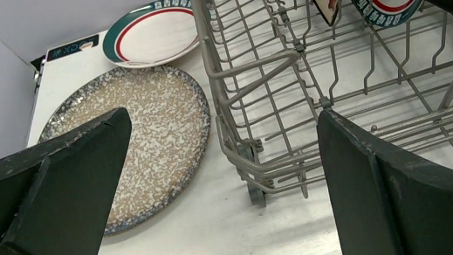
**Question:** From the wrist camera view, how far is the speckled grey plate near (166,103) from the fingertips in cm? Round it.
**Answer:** approximately 39 cm

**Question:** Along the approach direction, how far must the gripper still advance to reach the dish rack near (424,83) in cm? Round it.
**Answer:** approximately 20 cm

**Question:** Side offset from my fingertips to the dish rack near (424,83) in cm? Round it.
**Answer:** 26 cm right

